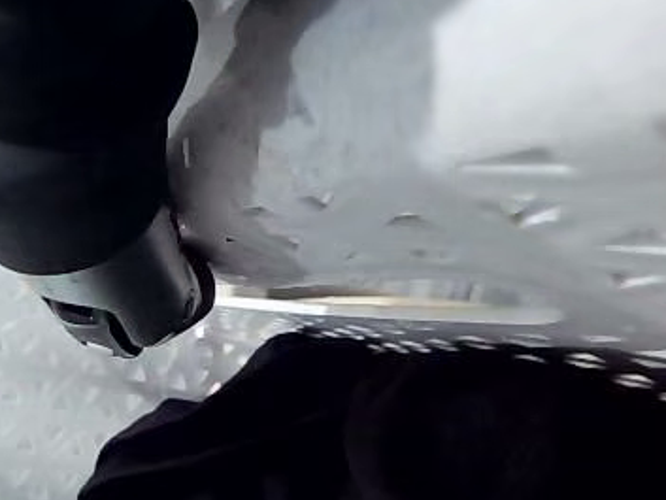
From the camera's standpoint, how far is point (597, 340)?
111mm

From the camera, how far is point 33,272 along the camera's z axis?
69 mm

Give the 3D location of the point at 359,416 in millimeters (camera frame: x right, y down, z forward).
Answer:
(6, 42, 149)

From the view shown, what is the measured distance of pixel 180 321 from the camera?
9.4cm

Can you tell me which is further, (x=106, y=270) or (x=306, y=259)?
(x=306, y=259)

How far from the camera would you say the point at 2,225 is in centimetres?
5.9

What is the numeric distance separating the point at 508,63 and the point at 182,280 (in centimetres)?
5.7

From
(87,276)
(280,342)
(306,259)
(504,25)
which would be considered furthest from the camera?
(280,342)

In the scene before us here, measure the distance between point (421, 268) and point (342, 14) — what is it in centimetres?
4.9

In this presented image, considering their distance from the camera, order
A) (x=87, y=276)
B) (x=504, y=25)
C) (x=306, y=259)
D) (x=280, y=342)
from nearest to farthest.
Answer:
1. (x=504, y=25)
2. (x=87, y=276)
3. (x=306, y=259)
4. (x=280, y=342)

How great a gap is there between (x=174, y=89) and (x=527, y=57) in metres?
0.035

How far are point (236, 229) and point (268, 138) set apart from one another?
0.078 feet

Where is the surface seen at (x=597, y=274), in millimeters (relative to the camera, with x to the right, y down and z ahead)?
(35, 3, 85)

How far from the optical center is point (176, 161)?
86 millimetres

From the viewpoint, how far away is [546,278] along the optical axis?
9.0 centimetres

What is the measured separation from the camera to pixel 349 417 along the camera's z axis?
151 mm

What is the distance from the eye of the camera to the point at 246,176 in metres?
0.084

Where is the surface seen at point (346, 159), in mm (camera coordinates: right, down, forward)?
(2, -12, 73)

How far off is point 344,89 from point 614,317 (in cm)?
6.1

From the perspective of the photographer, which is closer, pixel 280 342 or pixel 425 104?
pixel 425 104

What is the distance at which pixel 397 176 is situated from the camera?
7.1cm

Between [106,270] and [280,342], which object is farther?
[280,342]
